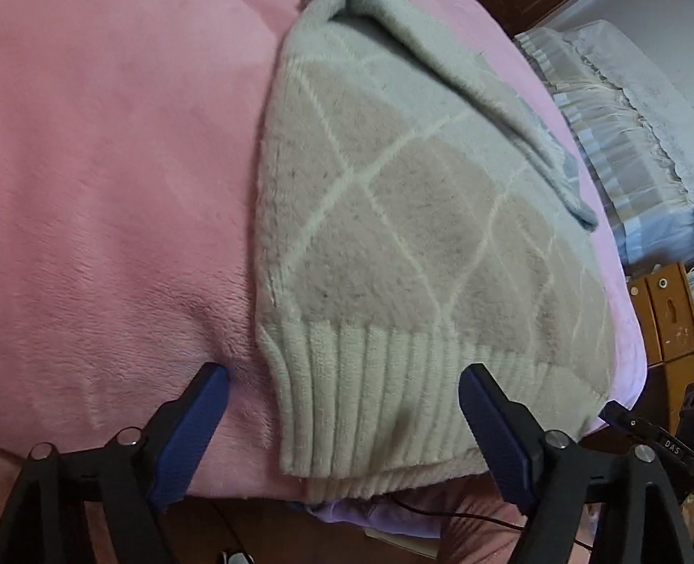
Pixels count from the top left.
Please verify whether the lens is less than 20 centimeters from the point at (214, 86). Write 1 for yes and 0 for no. 1
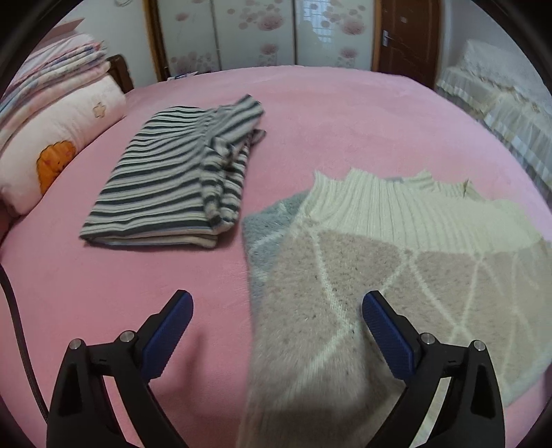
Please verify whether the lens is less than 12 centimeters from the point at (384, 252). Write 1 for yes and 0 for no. 0
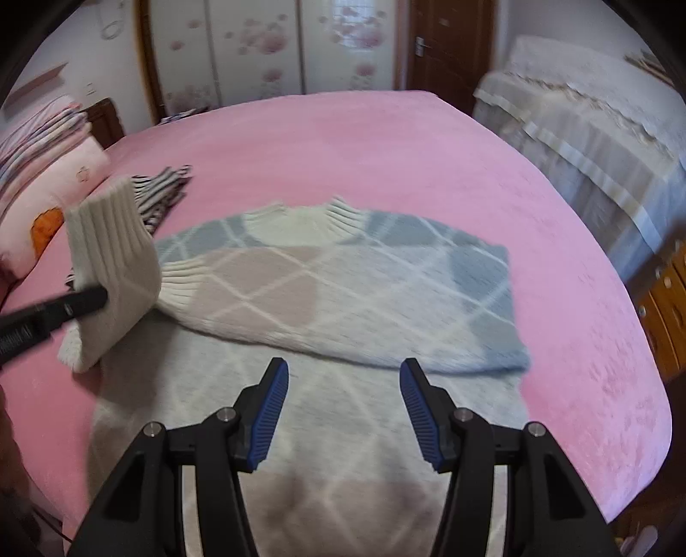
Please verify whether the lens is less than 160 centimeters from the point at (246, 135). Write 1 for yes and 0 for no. 1
